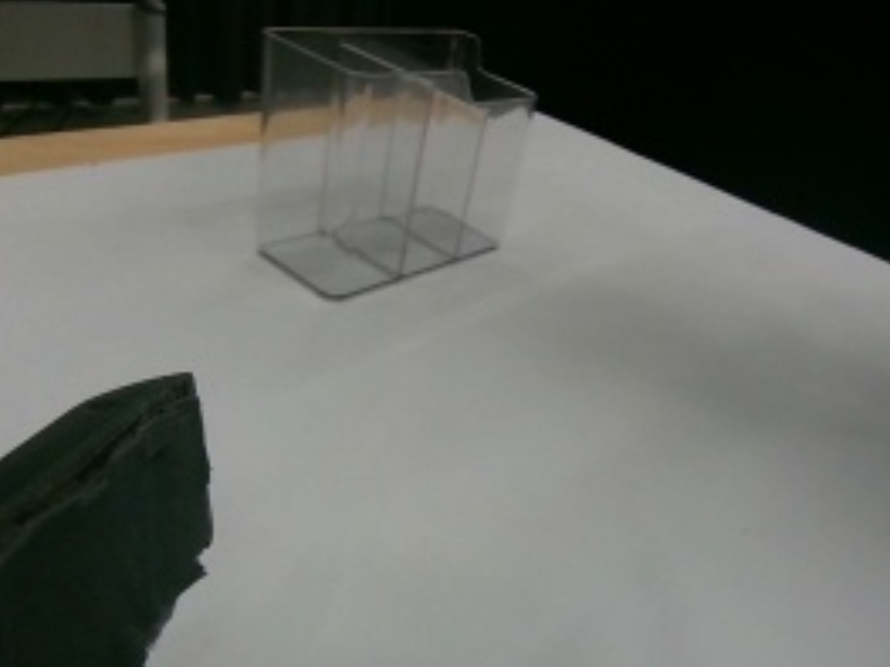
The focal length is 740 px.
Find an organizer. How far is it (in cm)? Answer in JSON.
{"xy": [394, 126], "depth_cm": 30.6}
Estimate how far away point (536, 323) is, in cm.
35.8
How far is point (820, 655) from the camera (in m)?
0.23
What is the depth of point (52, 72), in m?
1.54
